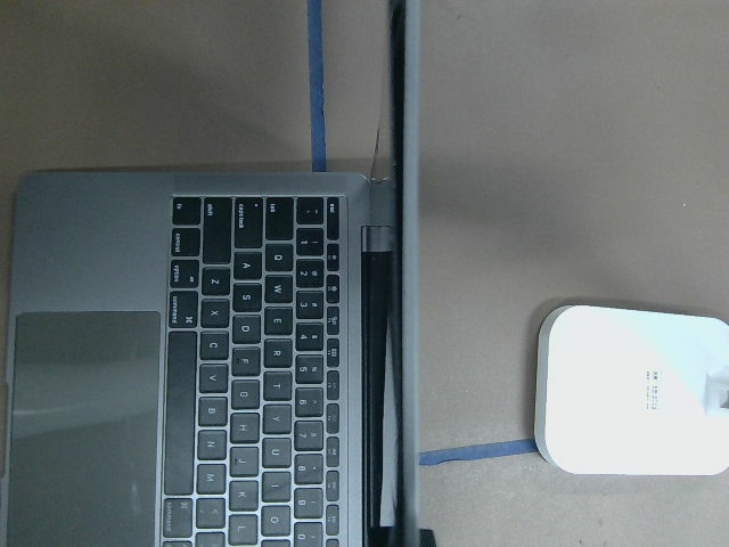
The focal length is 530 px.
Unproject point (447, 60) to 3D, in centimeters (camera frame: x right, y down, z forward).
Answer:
(6.1, -15.9, 39.1)

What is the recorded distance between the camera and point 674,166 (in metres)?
0.433

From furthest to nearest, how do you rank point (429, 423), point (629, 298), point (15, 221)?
point (629, 298)
point (429, 423)
point (15, 221)

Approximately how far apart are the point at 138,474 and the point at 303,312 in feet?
0.454

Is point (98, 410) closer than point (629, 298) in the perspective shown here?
Yes

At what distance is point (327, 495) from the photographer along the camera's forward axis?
1.100 ft

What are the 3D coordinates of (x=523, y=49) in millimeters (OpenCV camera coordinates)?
(122, -175, 407)

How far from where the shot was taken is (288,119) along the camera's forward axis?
1.182ft

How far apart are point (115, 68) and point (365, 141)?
0.167m

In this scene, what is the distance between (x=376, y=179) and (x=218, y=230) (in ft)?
0.372

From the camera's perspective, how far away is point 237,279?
1.109ft

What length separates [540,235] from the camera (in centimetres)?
39.9

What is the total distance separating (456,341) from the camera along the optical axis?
1.235 ft

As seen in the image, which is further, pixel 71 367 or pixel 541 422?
pixel 541 422

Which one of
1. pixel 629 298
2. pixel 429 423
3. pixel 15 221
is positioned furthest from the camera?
pixel 629 298

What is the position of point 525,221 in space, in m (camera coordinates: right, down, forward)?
(0.120, -0.041, 0.397)

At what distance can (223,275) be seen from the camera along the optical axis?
0.337 m

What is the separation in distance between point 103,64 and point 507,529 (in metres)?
0.414

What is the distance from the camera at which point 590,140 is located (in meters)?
0.415

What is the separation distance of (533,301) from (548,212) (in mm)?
69

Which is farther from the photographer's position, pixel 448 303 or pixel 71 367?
pixel 448 303

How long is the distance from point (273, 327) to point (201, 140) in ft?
0.429

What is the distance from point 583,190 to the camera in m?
0.411
